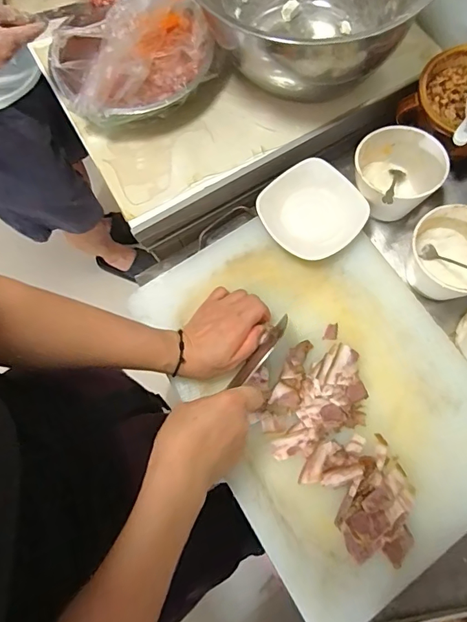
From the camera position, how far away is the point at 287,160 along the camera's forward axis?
56.4cm

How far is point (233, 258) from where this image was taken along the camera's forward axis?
22.47 inches

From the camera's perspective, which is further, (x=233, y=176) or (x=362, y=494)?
(x=233, y=176)

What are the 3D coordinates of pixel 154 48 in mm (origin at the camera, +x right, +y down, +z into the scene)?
(-104, -349, 542)

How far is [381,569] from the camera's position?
479mm

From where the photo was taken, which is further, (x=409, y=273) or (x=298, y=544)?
(x=409, y=273)

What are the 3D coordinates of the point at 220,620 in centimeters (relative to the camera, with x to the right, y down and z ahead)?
(-2.0, 77.8, 124.1)

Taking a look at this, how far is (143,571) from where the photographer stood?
1.081 feet

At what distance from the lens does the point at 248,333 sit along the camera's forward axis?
1.637 ft

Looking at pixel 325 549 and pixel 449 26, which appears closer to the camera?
pixel 325 549

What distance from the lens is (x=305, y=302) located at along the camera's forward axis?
0.552 metres

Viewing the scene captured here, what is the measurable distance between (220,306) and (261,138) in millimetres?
238

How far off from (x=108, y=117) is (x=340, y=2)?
40.7 cm

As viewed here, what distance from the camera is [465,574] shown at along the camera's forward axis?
1.634ft

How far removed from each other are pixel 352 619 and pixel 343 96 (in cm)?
62.1

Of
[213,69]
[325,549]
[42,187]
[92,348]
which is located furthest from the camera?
[42,187]

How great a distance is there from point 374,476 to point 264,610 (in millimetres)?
893

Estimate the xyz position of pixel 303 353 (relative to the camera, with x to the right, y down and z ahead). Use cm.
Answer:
(8.8, 4.9, 53.4)

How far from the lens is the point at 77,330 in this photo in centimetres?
42.7

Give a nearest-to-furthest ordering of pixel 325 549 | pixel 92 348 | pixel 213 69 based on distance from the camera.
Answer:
pixel 92 348 → pixel 325 549 → pixel 213 69

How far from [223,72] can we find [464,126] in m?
0.337

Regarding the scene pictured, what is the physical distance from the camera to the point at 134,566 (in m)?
0.331

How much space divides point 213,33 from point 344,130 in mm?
220
